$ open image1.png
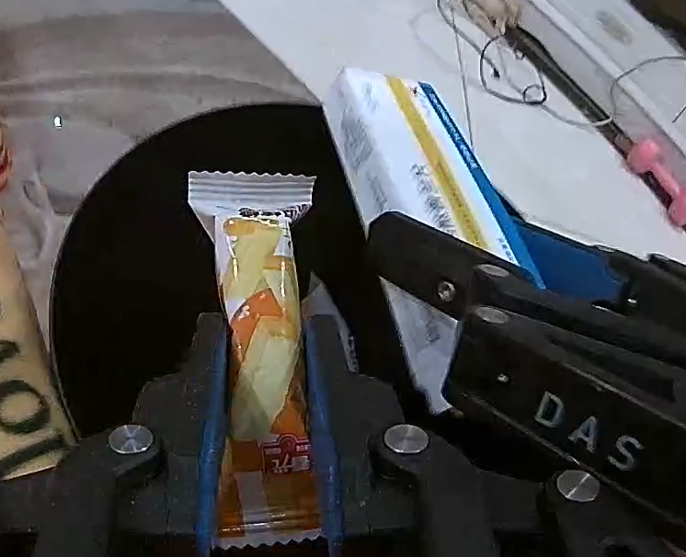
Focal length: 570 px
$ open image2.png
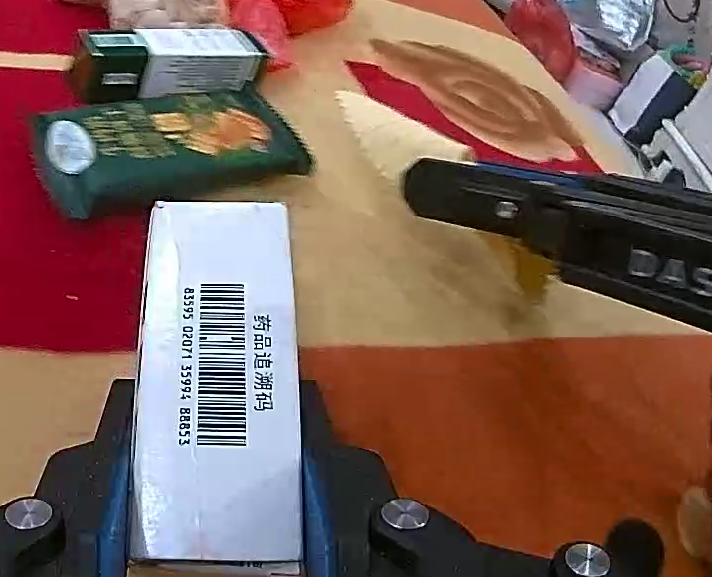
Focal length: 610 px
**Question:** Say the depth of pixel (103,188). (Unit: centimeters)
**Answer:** 16.5 centimetres

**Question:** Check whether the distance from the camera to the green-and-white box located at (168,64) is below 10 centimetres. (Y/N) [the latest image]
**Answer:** N

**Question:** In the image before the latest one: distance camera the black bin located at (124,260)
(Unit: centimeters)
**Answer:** 18.4 centimetres

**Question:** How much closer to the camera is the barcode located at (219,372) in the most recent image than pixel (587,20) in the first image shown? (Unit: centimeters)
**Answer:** 118.0 centimetres

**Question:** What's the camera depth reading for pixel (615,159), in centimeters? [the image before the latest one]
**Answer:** 130.0 centimetres

